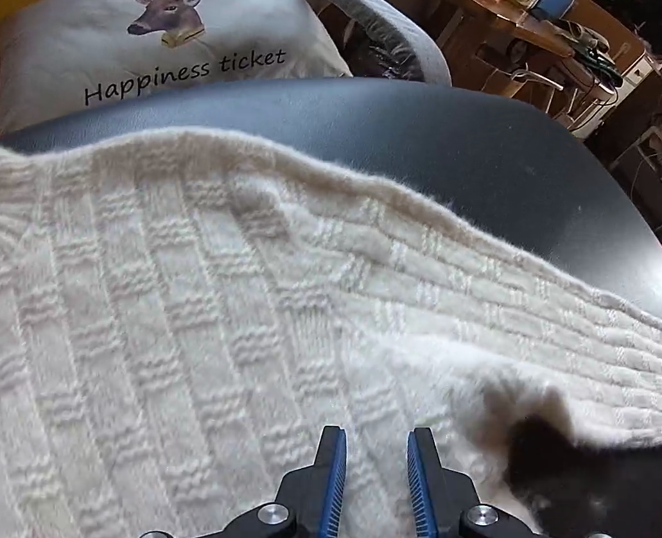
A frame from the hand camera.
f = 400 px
For this image, determine the depth of the surface at (286, 358). Answer in inches. Write numbers in words. Six inches.
Measure the straight-line distance from the surface at (576, 150) to the surface at (82, 424). Answer in inches. Write numbers in words. Twenty-two inches.
How far does the surface at (301, 443) lie from the point of view of this shot? Answer in inches. Write numbers in words. Five inches.
Camera distance of the surface at (84, 414)? Answer in inches. Write numbers in words. Four inches.
Camera-to-surface at (82, 424) range? Answer in inches. Write numbers in words. Four inches.
please estimate depth for the surface at (576, 150)
Answer in inches. Write numbers in words. Seventeen inches.
Taking 5.5 inches as the threshold, is the surface at (621, 420) beyond it from the camera? True or false? True.
Can you tell how far the surface at (595, 241) is from the camera? Answer in inches. Write numbers in words. Twelve inches.
